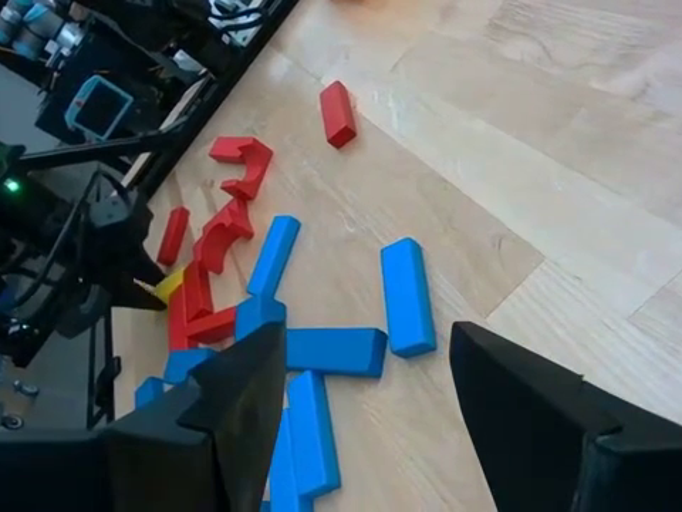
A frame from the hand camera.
(1) From the camera's view, which of right or left makes the statement 'the long red block at (210, 327) lies to the ___ of the blue block at (407, 299)' untrue?
Solution: right
(2) If this photo is mirrored horizontally, which side of the yellow block at (171, 283) will the blue block at (407, 299) be on, right or left?
Solution: left
(3) Which image direction, right or left, takes a centred tool away from the long red block at (210, 327)?
Solution: right
(4) Assuming x increases rightward, does the yellow block at (171, 283) have a smaller x-coordinate than the image's centre pixel?
Solution: yes
